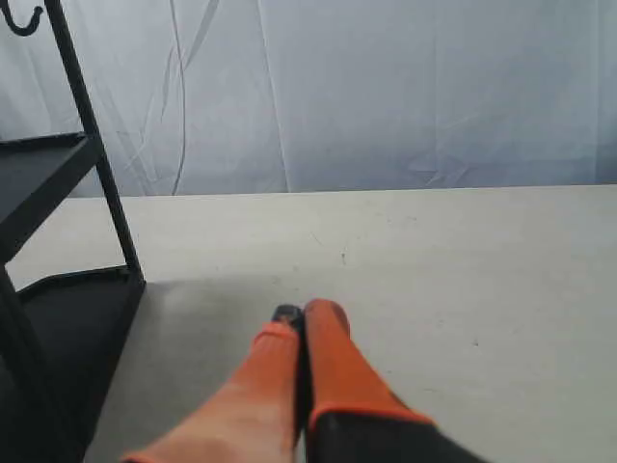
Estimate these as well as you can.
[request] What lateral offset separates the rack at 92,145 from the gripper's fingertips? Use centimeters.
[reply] Should be 19.0 cm left.
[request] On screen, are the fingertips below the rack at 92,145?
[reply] Yes.
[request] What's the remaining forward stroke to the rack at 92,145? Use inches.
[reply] Still 12.9 in.
